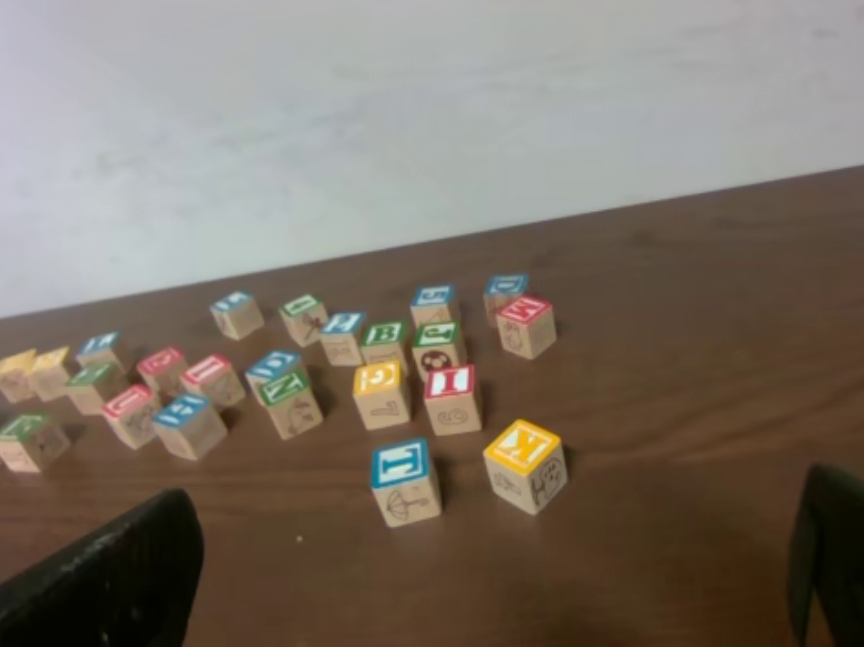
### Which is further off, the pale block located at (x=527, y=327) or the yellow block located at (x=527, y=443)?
The pale block.

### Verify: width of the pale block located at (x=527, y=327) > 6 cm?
No.

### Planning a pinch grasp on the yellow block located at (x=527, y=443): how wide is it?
~2.7 cm.

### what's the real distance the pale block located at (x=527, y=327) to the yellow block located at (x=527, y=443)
~11.5 cm.

